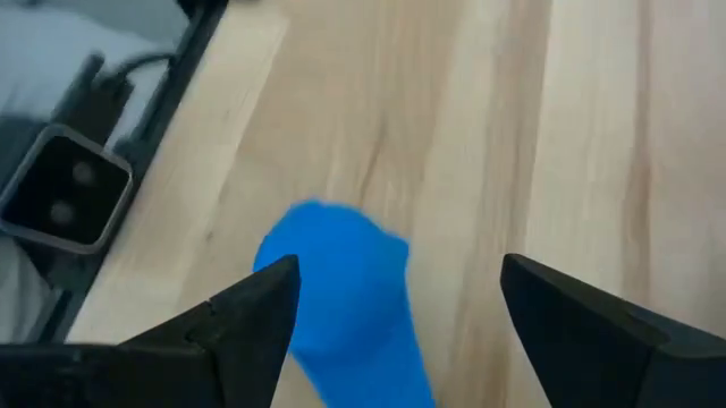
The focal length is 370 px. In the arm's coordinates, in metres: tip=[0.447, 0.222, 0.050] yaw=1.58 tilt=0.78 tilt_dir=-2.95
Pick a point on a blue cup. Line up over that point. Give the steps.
Blue cup: at (339, 300)
Where the gripper would land: (408, 290)
Gap right in the picture ≈ -0.024 m
Gap up in the picture ≈ -0.006 m
Picture right, in the arm's axes = (cos(yaw), sin(yaw)) = (cos(1.58), sin(1.58)) = (-0.009, 1.000)
Picture up, in the arm's axes = (-sin(yaw), cos(yaw)) = (-1.000, -0.009)
Move = gap right × picture right + gap up × picture up = -0.024 × (-0.009, 1.000) + (-0.006) × (-1.000, -0.009) = (0.006, -0.024) m
Target = tip + move = (0.447, 0.222) + (0.006, -0.024) = (0.453, 0.198) m
Distance to move = √(0.006² + (-0.024)²) = 0.025 m
Lined up to begin with (within 0.02 m)? 0.025 ≥ 0.02, so no
